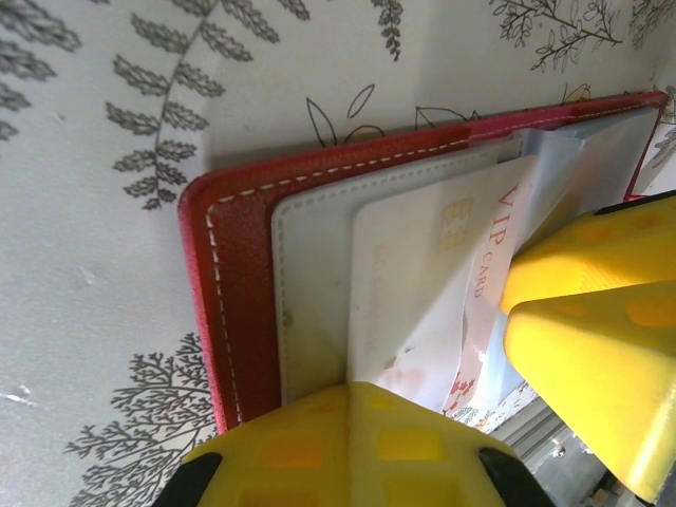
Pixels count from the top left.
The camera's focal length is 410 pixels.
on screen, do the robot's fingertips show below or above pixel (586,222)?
In the picture, the robot's fingertips are below pixel (586,222).

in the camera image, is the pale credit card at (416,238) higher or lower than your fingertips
In the camera image, the pale credit card at (416,238) appears higher than the fingertips.

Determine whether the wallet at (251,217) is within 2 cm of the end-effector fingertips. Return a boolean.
False

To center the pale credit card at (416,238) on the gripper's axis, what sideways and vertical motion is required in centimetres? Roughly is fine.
Shift it 1 cm to the right and 4 cm up.

